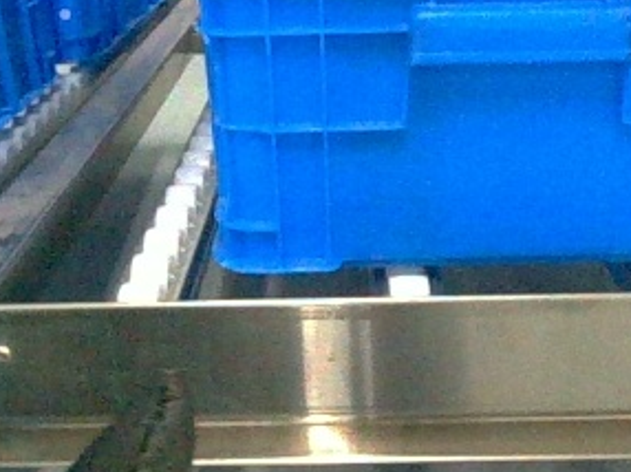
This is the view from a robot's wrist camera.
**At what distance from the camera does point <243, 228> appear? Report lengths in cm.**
46.6

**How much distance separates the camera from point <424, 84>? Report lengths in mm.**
432

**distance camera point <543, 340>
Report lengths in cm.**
41.6

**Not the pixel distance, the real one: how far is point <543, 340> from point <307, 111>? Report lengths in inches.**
6.3

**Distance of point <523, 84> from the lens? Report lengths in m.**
0.431

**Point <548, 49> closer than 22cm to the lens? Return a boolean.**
false

